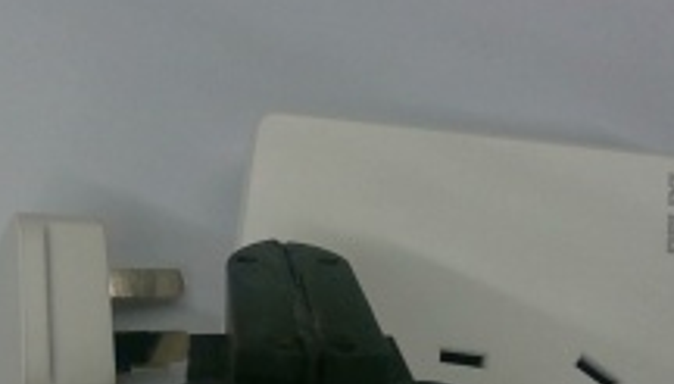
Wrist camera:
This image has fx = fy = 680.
<question>What's the depth of the surface at <63, 373> in this frame? Give it in mm. A rough figure will do. Leave out the unit.</question>
<answer>103</answer>
<question>what's the real distance the surface at <95, 348> to the surface at <151, 326>
Give it in mm. A rough figure will do. Leave out the unit.</question>
<answer>33</answer>
<question>What's the camera's distance to the white power strip seen at <528, 273>? Give it in mm. A rough figure will do. Leave out the unit.</question>
<answer>127</answer>
<question>Please tell me the depth of the surface at <435, 176> as seen from the camera. Give it in mm. A rough figure will do. Leave out the unit.</question>
<answer>130</answer>
